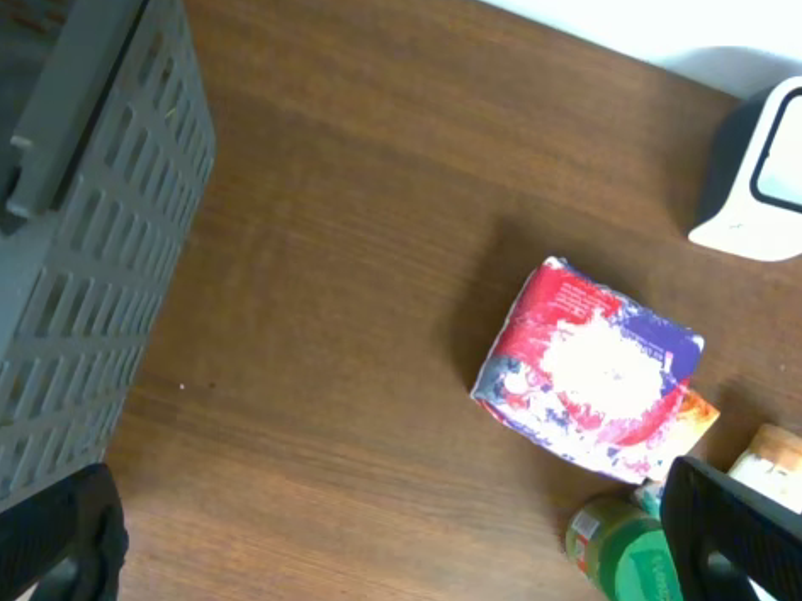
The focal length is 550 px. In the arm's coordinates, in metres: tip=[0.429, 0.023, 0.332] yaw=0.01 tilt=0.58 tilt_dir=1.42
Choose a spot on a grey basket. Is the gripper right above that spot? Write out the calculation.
Grey basket: at (85, 201)
Going straight down, the gripper lands at: (350, 389)
Offset right in the picture ≈ -0.108 m
Offset up in the picture ≈ 0.083 m
Picture right, in the arm's axes = (cos(yaw), sin(yaw)) = (cos(0.01), sin(0.01)) = (1.000, 0.010)
Picture up, in the arm's axes = (-sin(yaw), cos(yaw)) = (-0.010, 1.000)
Move = offset right × picture right + offset up × picture up = -0.108 × (1.000, 0.010) + 0.083 × (-0.010, 1.000) = (-0.109, 0.082) m
Goal = tip + move = (0.429, 0.023) + (-0.109, 0.082) = (0.320, 0.105) m
Length of the move = √((-0.109)² + 0.082²) = 0.136 m
Lined up (within 0.02 m)? 0.136 ≥ 0.02, so no
